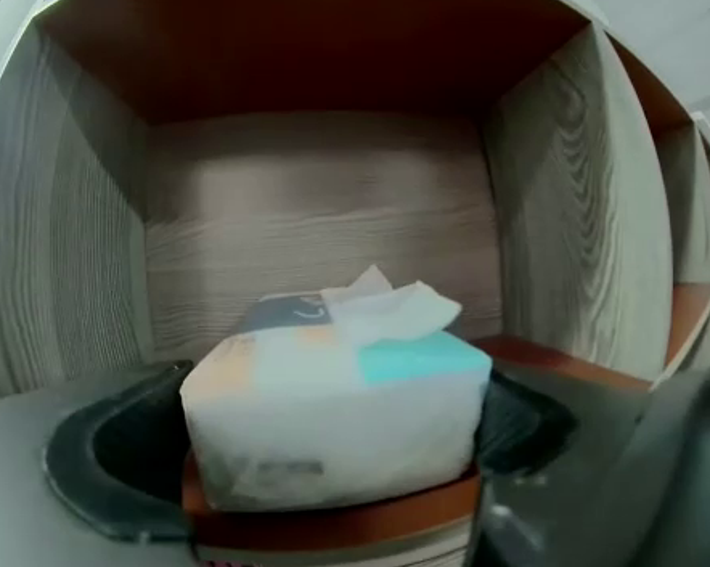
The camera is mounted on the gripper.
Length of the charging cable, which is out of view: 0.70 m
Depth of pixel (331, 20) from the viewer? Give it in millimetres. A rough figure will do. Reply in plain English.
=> The camera is 78 millimetres from pixel (331, 20).
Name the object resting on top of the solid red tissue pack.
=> The tissue pack isn't red; it's mostly white, and a tissue sticks out of its top.
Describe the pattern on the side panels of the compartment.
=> The side panels have a greyish wood-grain pattern.
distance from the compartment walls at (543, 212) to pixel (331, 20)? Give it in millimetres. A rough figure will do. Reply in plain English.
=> Around 187 millimetres, point to point.
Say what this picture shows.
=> A gripper's two dark jaws are on either side of a soft pack of tissues in a wood-grain shelf compartment.
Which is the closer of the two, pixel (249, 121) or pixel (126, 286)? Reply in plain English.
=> The closer one is pixel (126, 286).
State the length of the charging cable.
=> The charging cable is 0.70 m long.
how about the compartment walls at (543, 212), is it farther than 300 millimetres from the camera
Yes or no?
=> no
